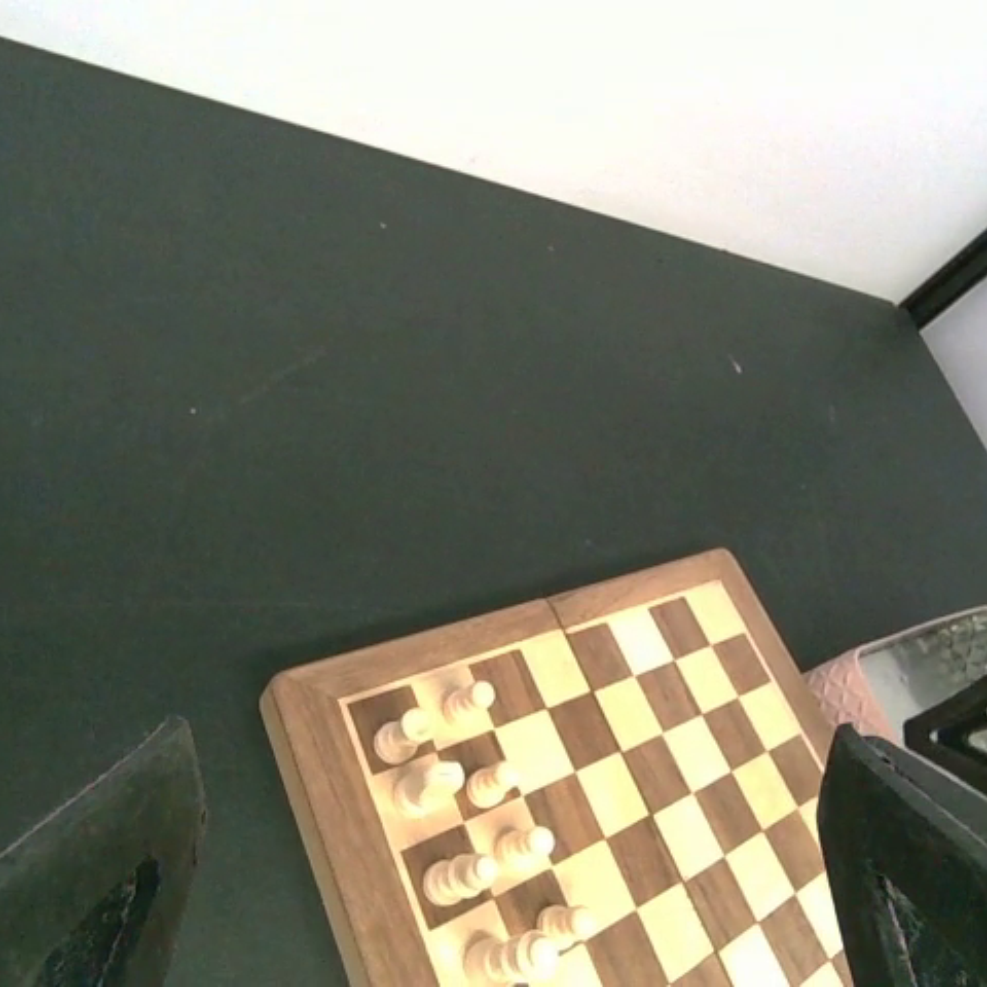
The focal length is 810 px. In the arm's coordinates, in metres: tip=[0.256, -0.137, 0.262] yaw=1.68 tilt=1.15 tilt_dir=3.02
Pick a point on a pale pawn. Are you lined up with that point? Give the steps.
Pale pawn: pixel (397, 739)
Where the gripper would land, going straight down: (182, 986)
Gap right in the picture: about 0.054 m
Gap up in the picture: about 0.084 m
Picture right, in the arm's axes = (cos(yaw), sin(yaw)) = (cos(1.68), sin(1.68)) = (-0.109, 0.994)
Picture up, in the arm's axes = (-sin(yaw), cos(yaw)) = (-0.994, -0.109)
Move = gap right * picture right + gap up * picture up = 0.054 * (-0.109, 0.994) + 0.084 * (-0.994, -0.109) = (-0.089, 0.045) m
Target = tip + move = (0.256, -0.137) + (-0.089, 0.045) = (0.167, -0.092) m
Length of the move = sqrt((-0.089)^2 + 0.045^2) = 0.100 m
Lined up (within 0.02 m)? 0.100 >= 0.02, so no
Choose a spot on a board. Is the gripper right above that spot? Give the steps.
Board: pixel (654, 718)
Where the gripper would land, going straight down: (182, 986)
Gap right in the picture: about 0.190 m
Gap up in the picture: about 0.123 m
Picture right, in the arm's axes = (cos(yaw), sin(yaw)) = (cos(1.68), sin(1.68)) = (-0.109, 0.994)
Picture up, in the arm's axes = (-sin(yaw), cos(yaw)) = (-0.994, -0.109)
Move = gap right * picture right + gap up * picture up = 0.190 * (-0.109, 0.994) + 0.123 * (-0.994, -0.109) = (-0.143, 0.175) m
Target = tip + move = (0.256, -0.137) + (-0.143, 0.175) = (0.113, 0.038) m
Length of the move = sqrt((-0.143)^2 + 0.175^2) = 0.226 m
Lined up (within 0.02 m)? 0.226 >= 0.02, so no
